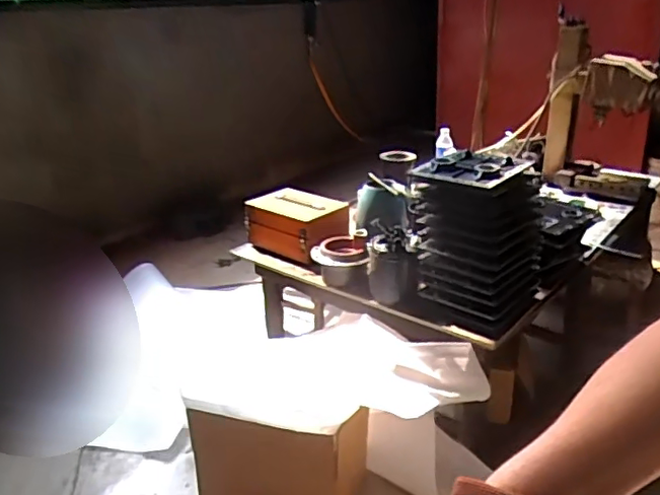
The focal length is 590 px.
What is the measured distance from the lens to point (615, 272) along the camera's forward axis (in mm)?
2077

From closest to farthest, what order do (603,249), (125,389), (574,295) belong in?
(603,249) → (574,295) → (125,389)

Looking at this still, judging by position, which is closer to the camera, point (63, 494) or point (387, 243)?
point (387, 243)

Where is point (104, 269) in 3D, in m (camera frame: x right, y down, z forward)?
(-0.811, 0.079, 2.141)

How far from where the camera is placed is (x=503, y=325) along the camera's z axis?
1.37 metres

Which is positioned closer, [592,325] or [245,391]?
[245,391]

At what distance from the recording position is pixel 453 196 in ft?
4.43

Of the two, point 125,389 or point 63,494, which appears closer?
point 63,494

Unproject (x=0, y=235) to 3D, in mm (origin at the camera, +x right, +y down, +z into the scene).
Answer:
(-1047, -37, 1894)

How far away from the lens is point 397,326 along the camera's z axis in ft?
4.82

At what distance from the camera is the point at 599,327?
7.403ft

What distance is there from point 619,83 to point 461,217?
3.710 feet

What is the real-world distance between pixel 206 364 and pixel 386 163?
3.581 feet

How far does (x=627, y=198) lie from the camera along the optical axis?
219.8 cm

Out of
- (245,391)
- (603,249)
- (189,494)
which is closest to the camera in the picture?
(245,391)

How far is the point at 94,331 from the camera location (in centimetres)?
221.8

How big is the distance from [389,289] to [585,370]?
1.10m

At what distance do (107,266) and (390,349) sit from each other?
3.896ft

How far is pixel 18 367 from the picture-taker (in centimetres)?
211.0

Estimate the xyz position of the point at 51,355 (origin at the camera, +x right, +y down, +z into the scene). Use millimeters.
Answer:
(-1012, 392, 2157)

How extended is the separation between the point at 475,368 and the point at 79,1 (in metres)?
2.05

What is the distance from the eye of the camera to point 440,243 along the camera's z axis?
4.603 ft

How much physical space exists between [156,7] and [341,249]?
1625 mm
